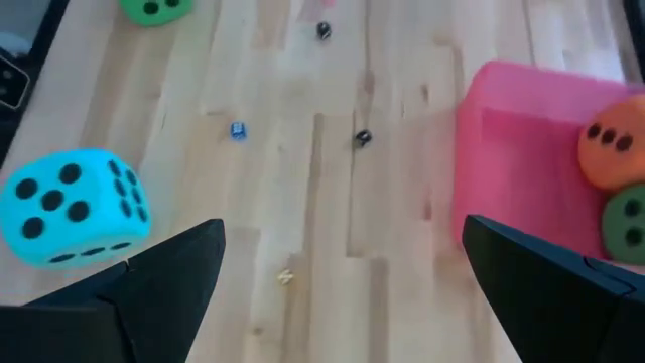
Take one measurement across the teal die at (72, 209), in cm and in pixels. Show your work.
Real size ≈ 10.1 cm
Endpoints: (58, 152), (87, 263)
Size in pixels = √((87 − 58)² + (263 − 152)²) = 115 px
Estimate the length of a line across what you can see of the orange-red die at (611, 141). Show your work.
Real size ≈ 8.6 cm
Endpoints: (611, 106), (611, 190)
Size in pixels = 190 − 106 = 84 px
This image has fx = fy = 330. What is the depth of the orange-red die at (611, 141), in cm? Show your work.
Distance = focal length × real size ÷ size in pixels = 330 × 8.6 ÷ 84 = 33.8 cm
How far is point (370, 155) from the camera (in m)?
0.363
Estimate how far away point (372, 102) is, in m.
0.384
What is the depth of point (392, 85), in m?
0.392
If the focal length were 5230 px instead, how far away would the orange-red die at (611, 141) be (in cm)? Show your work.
Distance = focal length × real size ÷ size in pixels = 5230 × 8.6 ÷ 84 = 535.5 cm
